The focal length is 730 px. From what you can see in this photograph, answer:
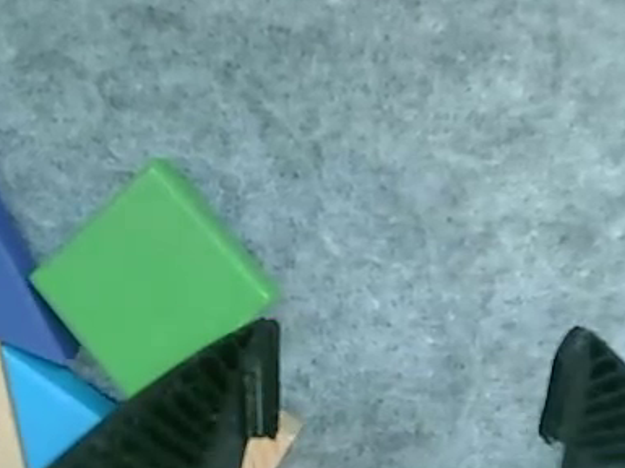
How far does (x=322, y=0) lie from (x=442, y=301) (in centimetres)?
6.3

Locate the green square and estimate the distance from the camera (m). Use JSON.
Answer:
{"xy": [153, 277], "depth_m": 0.139}

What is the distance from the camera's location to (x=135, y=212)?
0.454 feet

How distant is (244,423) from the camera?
113mm

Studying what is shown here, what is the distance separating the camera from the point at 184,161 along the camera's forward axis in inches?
5.69

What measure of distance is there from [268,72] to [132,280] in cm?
4.7

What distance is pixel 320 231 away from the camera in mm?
145

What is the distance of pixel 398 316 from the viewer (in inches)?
5.84

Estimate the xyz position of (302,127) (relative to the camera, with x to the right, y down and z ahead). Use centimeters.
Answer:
(-0.2, -2.1, 14.1)

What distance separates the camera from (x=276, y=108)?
0.140 m

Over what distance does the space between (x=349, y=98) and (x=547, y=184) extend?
4.1cm

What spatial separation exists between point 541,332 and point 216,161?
0.073 m

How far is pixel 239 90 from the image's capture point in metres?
0.140

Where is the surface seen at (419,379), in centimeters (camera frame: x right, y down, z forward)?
(2.2, 3.0, 15.1)

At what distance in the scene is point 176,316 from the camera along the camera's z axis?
13.9 cm
